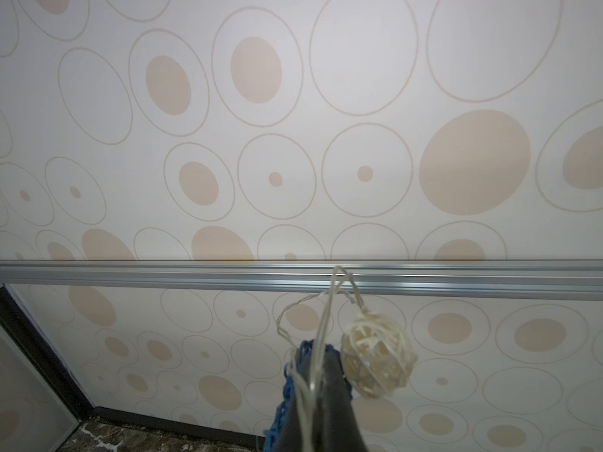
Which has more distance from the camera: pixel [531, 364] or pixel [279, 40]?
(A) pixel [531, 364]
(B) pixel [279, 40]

A

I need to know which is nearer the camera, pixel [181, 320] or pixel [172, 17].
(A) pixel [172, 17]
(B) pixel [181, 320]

A

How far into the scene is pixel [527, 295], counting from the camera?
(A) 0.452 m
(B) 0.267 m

B

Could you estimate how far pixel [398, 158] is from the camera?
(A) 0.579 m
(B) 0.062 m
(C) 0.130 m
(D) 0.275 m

D

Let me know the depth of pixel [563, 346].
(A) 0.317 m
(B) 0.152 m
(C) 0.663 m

A

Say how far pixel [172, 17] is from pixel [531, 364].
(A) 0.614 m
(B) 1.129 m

A

